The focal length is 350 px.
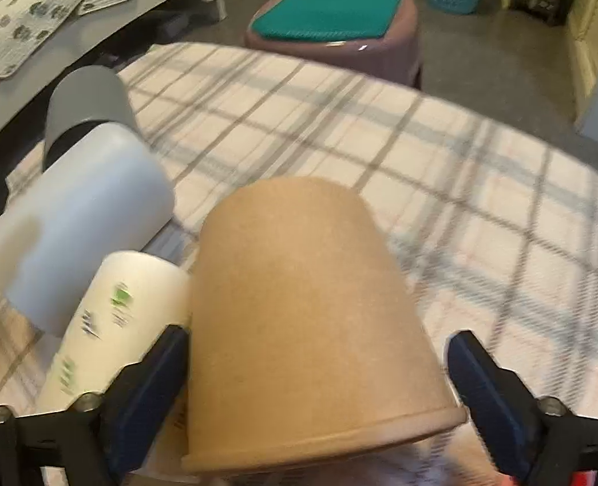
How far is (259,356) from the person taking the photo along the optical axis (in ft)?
0.26

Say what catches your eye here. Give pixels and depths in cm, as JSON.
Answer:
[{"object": "brown paper cup", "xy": [304, 324], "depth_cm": 8.2}]

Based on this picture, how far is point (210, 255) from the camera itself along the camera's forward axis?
112 mm

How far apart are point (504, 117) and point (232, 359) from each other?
121.1 cm

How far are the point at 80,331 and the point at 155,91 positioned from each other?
10.02 inches

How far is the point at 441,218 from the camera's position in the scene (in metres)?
0.19

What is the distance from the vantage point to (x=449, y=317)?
6.21 inches

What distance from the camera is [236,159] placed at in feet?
0.74

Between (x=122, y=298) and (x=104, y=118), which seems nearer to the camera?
(x=122, y=298)

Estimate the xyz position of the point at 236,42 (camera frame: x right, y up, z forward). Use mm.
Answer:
(-282, 863, 1336)

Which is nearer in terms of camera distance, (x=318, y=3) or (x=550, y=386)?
(x=550, y=386)

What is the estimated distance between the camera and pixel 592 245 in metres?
0.17

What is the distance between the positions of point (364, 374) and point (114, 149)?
152 millimetres

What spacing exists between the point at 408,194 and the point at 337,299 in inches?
5.14

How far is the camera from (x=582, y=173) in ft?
0.63

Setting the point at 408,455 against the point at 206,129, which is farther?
the point at 206,129

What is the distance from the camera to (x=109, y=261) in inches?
5.25

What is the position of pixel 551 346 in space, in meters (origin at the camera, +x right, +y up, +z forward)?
(0.127, -0.054, 0.141)
